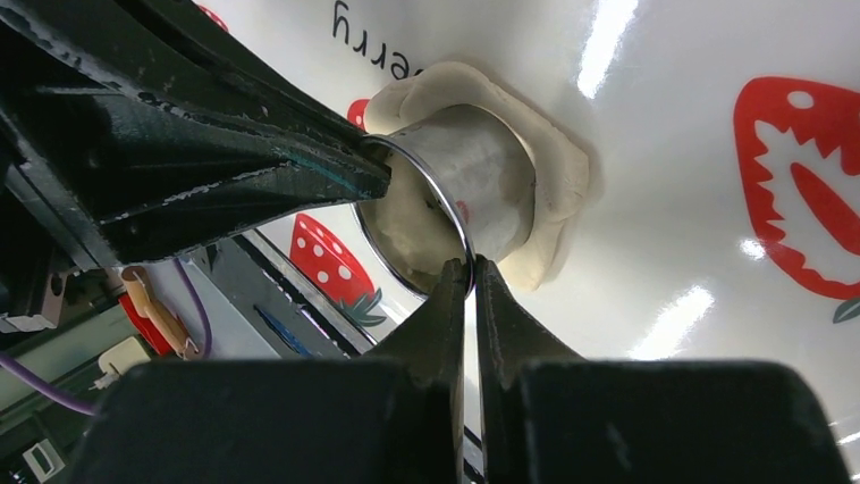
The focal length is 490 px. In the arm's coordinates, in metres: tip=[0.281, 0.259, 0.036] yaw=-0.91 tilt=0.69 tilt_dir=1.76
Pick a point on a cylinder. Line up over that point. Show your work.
Cylinder: pixel (455, 208)
Going straight down, the gripper lands at: (507, 241)
Offset right in the image ~ -0.002 m
Offset up in the image ~ 0.023 m
Image right, in the arm's axes = (cos(yaw), sin(yaw)) = (cos(-0.91), sin(-0.91)) = (0.614, -0.790)
Image up, in the arm's axes = (-sin(yaw), cos(yaw)) = (0.790, 0.614)
Move = offset right * image right + offset up * image up = -0.002 * (0.614, -0.790) + 0.023 * (0.790, 0.614) = (0.017, 0.016) m
Goal = tip + move = (0.281, 0.259) + (0.017, 0.016) = (0.298, 0.275) m
Length of the move = sqrt(0.017**2 + 0.016**2) = 0.023 m
Already lined up (within 0.02 m)? 0.023 >= 0.02, so no
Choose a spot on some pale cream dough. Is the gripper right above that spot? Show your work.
Pale cream dough: pixel (452, 83)
Going straight down, the gripper lands at: (507, 241)
Offset right in the image ~ -0.027 m
Offset up in the image ~ 0.045 m
Image right, in the arm's axes = (cos(yaw), sin(yaw)) = (cos(-0.91), sin(-0.91)) = (0.614, -0.790)
Image up, in the arm's axes = (-sin(yaw), cos(yaw)) = (0.790, 0.614)
Move = offset right * image right + offset up * image up = -0.027 * (0.614, -0.790) + 0.045 * (0.790, 0.614) = (0.019, 0.049) m
Goal = tip + move = (0.281, 0.259) + (0.019, 0.049) = (0.300, 0.308) m
Length of the move = sqrt(0.019**2 + 0.049**2) = 0.053 m
Lined up (within 0.02 m)? 0.053 >= 0.02, so no
